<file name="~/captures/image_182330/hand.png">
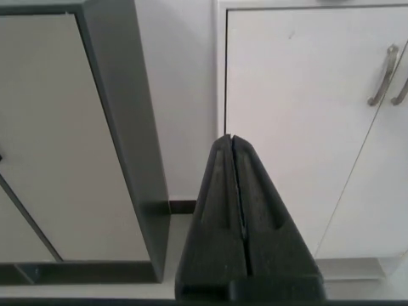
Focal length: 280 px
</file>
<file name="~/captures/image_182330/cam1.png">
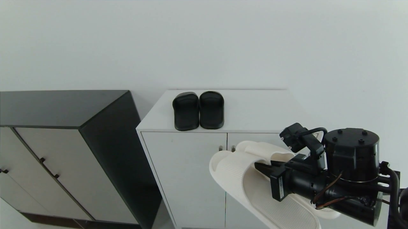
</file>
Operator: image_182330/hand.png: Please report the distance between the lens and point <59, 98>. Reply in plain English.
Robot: Close to 41.3 cm.
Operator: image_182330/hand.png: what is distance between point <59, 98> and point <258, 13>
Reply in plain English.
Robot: 30.3 cm
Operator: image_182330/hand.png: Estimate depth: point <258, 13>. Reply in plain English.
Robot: I'd estimate 32.3 cm.
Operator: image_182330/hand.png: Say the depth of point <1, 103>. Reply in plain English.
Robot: About 42.2 cm from the camera.
